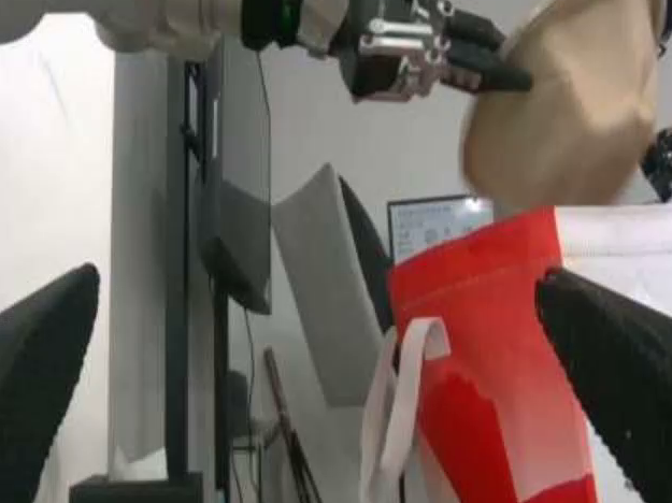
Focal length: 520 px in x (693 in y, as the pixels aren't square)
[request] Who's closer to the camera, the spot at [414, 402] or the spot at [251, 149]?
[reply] the spot at [414, 402]
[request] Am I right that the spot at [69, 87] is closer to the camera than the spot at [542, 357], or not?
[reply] no
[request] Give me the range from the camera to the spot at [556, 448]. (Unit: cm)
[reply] 31.3 centimetres
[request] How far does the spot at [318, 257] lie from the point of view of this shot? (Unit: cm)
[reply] 194.9 centimetres
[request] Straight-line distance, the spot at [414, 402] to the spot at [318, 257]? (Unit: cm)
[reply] 158.6 centimetres
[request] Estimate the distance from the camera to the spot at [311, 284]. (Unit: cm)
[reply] 202.8 centimetres
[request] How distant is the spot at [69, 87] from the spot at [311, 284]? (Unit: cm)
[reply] 117.5 centimetres
